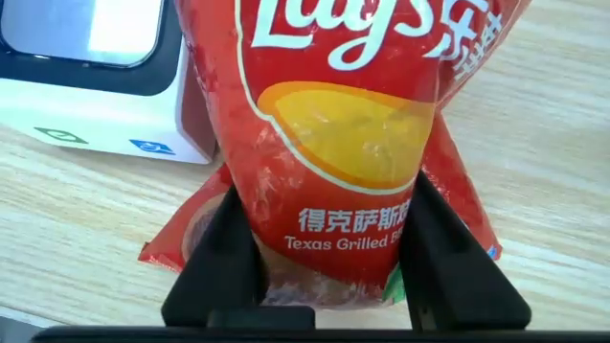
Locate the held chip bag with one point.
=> x=333, y=143
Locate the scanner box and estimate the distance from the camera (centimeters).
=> x=95, y=85, 12.6 centimetres
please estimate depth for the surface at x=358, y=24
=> Depth: 6.1 centimetres.
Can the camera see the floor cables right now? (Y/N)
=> N.
